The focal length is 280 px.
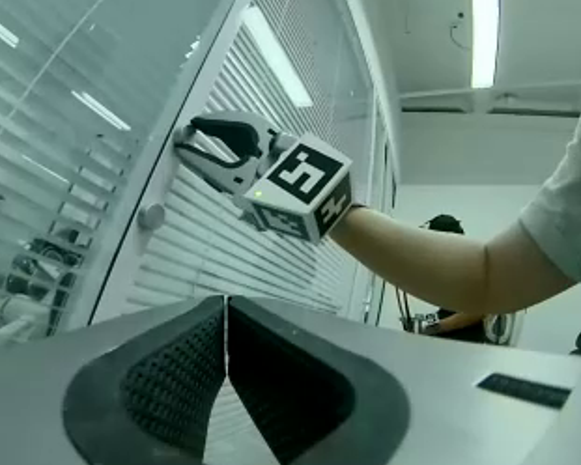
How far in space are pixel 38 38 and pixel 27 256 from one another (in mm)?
233

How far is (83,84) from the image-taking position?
22.6 centimetres

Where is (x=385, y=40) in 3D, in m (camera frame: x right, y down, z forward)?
(1.002, -1.757, 2.304)

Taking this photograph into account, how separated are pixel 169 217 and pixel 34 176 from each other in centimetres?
18.9

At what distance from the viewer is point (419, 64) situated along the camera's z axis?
2716 mm

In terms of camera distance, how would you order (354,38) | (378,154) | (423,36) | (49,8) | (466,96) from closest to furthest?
1. (49,8)
2. (354,38)
3. (378,154)
4. (423,36)
5. (466,96)

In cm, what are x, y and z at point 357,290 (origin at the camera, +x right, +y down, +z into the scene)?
(32.2, 27.9, 140.2)

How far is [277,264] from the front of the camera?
683 mm

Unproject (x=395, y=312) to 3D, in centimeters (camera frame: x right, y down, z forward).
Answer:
(87.9, 68.4, 243.6)

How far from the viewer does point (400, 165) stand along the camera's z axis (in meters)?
3.034

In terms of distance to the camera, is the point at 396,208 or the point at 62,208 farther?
the point at 396,208

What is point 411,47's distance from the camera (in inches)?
99.56

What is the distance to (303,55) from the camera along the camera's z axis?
2.361 ft

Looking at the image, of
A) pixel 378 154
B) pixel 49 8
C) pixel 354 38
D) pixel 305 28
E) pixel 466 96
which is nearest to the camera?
pixel 49 8

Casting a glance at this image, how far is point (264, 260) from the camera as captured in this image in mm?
626

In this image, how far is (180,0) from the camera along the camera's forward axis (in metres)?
0.313

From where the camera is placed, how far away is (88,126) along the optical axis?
24.6 centimetres

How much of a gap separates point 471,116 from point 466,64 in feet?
2.274

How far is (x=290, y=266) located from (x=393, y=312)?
6.535 ft

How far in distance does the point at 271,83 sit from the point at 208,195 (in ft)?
1.067

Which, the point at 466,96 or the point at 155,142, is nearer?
the point at 155,142

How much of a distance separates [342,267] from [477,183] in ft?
7.915

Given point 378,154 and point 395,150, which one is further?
point 395,150
